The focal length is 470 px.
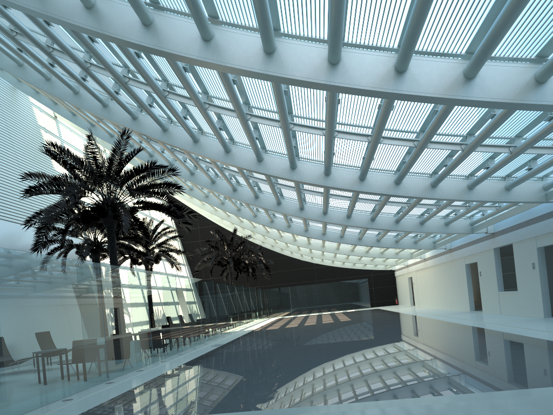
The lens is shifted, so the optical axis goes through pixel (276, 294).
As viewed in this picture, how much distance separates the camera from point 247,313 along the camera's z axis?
102 ft

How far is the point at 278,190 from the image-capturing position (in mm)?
17663

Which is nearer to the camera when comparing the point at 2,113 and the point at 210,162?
the point at 210,162

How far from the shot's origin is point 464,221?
18.5 metres

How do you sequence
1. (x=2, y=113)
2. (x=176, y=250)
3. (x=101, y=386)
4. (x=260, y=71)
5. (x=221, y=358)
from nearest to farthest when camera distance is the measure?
1. (x=260, y=71)
2. (x=101, y=386)
3. (x=221, y=358)
4. (x=2, y=113)
5. (x=176, y=250)

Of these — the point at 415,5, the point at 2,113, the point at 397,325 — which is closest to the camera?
the point at 415,5

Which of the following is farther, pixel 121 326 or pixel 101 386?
pixel 121 326

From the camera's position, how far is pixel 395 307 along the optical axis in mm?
38323

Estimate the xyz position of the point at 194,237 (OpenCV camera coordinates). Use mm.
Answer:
(-7792, -5490, 44842)

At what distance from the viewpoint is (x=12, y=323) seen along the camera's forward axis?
7.44 m

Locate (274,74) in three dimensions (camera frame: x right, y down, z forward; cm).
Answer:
(-3, -321, 685)

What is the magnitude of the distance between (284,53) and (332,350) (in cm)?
748

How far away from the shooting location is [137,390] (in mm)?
8945

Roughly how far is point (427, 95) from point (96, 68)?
24.9 ft

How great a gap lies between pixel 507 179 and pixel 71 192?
37.5 ft

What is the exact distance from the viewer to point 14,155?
21.0 metres

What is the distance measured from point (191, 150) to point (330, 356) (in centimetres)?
697

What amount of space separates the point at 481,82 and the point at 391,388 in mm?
4486

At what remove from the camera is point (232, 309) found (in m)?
25.9

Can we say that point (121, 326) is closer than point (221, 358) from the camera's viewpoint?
Yes

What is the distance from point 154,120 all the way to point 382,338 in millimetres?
8959

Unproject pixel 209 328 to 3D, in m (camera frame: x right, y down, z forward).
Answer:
(-2.89, 1.42, 20.23)

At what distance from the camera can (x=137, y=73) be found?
34.3ft
